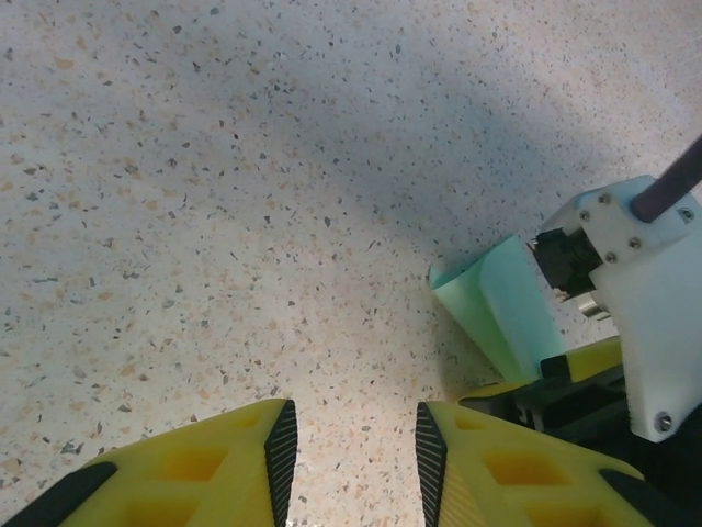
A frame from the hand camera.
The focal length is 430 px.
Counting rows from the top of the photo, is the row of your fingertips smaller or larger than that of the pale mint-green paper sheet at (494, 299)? Larger.
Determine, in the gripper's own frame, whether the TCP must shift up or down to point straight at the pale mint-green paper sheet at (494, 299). Down.
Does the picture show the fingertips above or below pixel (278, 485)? Above.
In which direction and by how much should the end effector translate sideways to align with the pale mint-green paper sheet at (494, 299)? Right by 0.072 metres.
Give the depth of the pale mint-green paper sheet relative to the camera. Approximately 0.227 metres.
